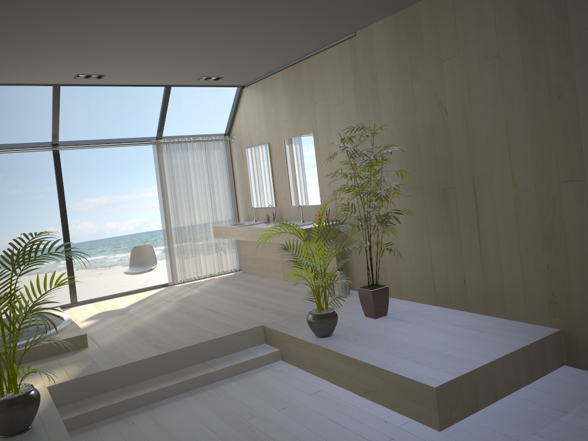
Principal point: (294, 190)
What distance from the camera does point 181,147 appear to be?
7405 millimetres

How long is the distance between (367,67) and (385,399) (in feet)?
10.4

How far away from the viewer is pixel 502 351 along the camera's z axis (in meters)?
3.43

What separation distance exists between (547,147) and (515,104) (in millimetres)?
414

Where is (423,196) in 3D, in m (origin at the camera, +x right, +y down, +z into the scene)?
(1.20, 0.06, 4.70)

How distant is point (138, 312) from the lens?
230 inches

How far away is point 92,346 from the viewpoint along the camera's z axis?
4663mm

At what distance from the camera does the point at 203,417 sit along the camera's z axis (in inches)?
140

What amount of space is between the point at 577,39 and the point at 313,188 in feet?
11.1

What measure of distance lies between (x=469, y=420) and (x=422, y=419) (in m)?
0.28

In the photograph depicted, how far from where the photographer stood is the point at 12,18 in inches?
150

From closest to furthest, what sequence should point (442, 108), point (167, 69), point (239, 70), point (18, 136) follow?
point (442, 108) < point (167, 69) < point (239, 70) < point (18, 136)

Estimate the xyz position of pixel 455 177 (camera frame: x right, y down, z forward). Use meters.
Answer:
(1.39, -0.11, 4.38)

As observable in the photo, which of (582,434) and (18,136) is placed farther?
(18,136)

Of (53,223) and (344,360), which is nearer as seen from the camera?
(344,360)

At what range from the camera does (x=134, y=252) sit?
22.3 feet

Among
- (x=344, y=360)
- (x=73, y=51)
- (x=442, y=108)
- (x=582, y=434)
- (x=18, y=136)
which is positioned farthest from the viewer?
(x=18, y=136)

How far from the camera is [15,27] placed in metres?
4.01

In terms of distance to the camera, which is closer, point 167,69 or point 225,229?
point 167,69

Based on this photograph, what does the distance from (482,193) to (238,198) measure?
445 centimetres

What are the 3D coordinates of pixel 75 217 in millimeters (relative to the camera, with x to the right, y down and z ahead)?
(-6952, 870, 16173)

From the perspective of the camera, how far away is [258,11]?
14.1ft

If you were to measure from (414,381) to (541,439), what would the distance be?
73 cm
